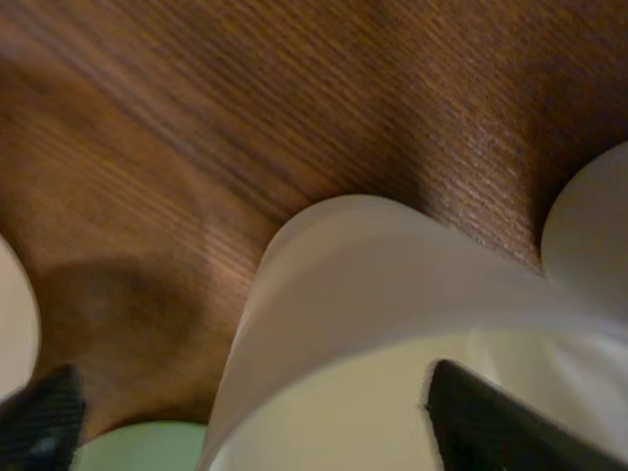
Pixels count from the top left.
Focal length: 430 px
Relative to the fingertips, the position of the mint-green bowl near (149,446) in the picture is lower.
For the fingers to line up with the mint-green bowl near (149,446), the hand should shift 0.036m to the left.
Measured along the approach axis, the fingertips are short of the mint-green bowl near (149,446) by 0.026m.
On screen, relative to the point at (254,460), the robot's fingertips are higher.
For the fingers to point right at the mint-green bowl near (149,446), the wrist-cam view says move down.
